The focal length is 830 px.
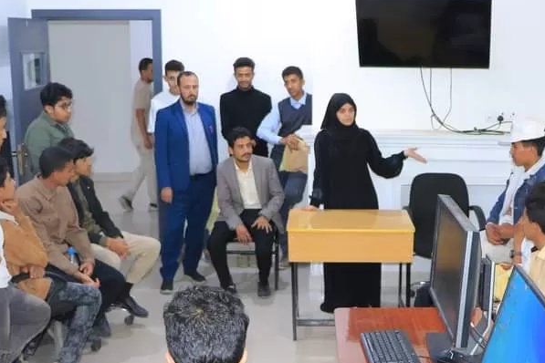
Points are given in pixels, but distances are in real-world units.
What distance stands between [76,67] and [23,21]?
2.88 metres

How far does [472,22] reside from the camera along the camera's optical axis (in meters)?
6.19

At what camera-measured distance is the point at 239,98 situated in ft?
23.6

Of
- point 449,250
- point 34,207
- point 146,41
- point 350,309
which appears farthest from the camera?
point 146,41

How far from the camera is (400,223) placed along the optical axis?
15.8 ft

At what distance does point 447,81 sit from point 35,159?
3.08 meters

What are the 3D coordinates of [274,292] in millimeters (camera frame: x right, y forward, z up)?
(14, 6050, -810)

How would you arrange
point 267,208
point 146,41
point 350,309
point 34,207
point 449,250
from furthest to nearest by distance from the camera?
point 146,41, point 267,208, point 34,207, point 350,309, point 449,250

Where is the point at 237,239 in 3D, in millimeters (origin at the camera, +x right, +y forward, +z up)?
(-243, 5941, -414)

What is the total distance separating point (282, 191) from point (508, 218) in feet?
6.35

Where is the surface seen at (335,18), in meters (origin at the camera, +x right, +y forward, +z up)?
(0.49, 6.45, 1.26)

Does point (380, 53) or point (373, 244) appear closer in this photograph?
point (373, 244)

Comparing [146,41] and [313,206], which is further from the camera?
[146,41]

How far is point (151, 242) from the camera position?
5.50 meters

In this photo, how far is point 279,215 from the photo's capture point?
6043 millimetres

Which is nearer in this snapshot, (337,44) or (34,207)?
(34,207)

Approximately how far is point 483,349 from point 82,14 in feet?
19.4

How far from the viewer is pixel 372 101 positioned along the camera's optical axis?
649 cm

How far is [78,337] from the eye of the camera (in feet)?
14.9

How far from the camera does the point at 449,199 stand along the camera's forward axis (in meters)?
3.06

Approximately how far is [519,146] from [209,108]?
295 cm

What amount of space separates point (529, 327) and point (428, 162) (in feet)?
14.1

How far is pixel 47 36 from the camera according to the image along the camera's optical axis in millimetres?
7619
